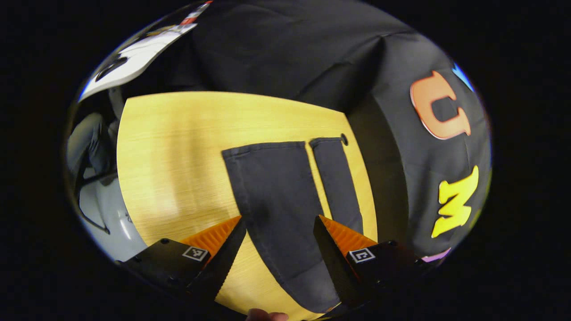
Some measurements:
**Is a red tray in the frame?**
no

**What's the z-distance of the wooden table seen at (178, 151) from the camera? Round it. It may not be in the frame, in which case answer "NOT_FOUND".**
approx. 0.17 meters

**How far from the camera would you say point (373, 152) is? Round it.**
approx. 0.56 meters

